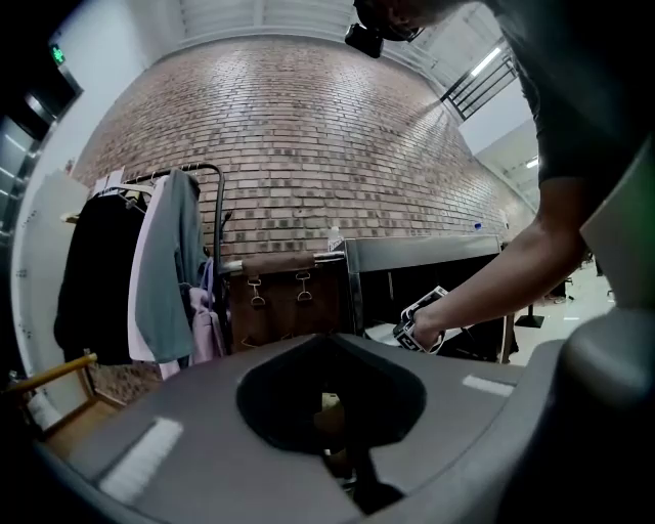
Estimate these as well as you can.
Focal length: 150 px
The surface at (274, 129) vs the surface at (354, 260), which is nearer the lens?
surface at (354, 260)
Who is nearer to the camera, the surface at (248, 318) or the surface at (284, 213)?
surface at (248, 318)
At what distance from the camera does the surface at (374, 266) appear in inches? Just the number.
13.4
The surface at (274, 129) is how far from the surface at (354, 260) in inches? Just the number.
43.0
